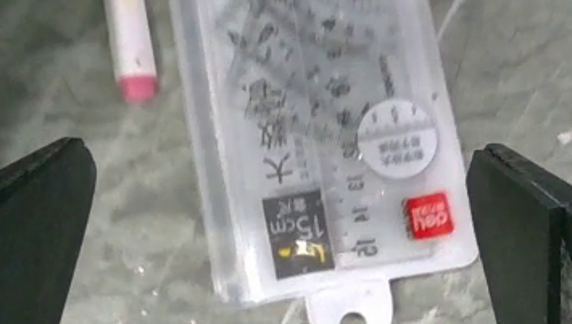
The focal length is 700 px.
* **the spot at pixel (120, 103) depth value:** 23.1 cm
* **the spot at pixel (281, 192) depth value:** 22.4 cm
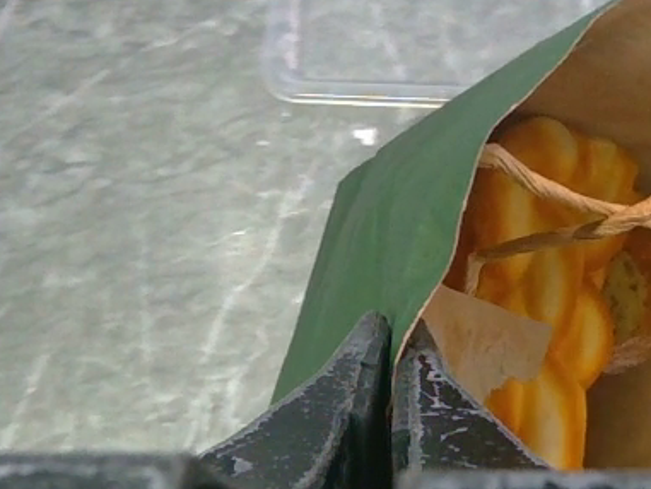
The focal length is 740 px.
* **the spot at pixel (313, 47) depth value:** 46.8 cm
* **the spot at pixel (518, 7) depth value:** 44.8 cm
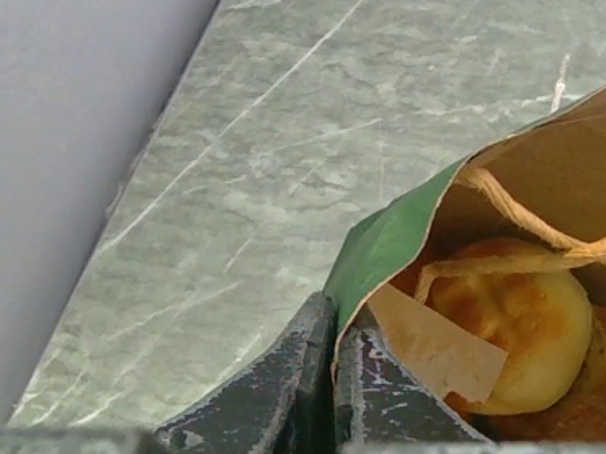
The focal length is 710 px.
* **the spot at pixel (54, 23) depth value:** 44.8 cm
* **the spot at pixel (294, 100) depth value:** 53.6 cm
